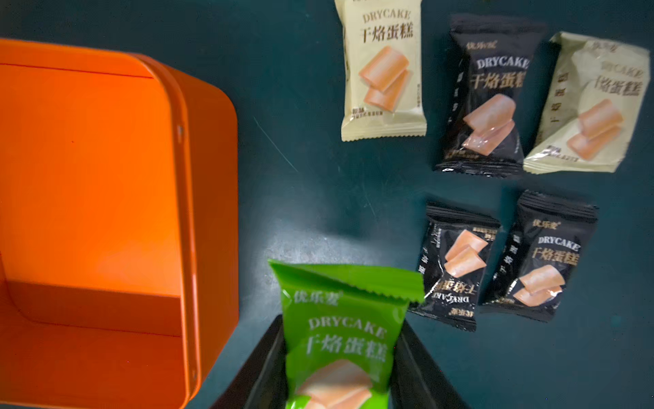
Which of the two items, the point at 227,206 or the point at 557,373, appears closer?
the point at 227,206

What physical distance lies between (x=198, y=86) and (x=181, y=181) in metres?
0.049

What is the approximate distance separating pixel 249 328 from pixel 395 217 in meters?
0.149

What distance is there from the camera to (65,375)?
15.2 cm

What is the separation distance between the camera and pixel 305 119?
0.160m

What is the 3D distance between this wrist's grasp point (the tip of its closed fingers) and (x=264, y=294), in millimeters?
112

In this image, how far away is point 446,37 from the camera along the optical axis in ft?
0.482

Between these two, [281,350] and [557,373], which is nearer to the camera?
[281,350]

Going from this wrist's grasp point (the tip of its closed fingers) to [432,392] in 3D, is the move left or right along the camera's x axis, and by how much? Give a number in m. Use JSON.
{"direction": "right", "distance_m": 0.020}

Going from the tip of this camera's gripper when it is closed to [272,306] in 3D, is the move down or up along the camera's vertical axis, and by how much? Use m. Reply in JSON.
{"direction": "down", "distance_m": 0.031}

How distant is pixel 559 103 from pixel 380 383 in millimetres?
182

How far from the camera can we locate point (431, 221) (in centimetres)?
15.9

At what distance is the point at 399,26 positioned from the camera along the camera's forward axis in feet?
0.438

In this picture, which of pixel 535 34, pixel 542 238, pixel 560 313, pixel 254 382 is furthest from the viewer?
pixel 560 313

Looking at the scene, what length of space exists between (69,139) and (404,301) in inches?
9.41

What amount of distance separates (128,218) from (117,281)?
5.0 centimetres

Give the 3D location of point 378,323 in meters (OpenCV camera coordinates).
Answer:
(0.016, 0.038, 0.076)

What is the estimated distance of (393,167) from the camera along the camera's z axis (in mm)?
165

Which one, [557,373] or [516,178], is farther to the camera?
[557,373]

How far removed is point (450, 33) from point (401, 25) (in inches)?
1.15

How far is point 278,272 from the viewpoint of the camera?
77 mm

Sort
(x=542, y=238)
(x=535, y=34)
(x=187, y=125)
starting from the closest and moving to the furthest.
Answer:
(x=187, y=125)
(x=535, y=34)
(x=542, y=238)

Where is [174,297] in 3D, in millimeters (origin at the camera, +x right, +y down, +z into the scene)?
(-125, 72, 184)

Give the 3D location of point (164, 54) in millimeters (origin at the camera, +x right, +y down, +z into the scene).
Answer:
(-112, -92, 154)

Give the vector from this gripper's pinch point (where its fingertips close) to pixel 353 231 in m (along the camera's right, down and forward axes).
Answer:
(0.012, -0.029, 0.081)

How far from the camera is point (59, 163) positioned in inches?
6.52

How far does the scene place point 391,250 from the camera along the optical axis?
17.7cm
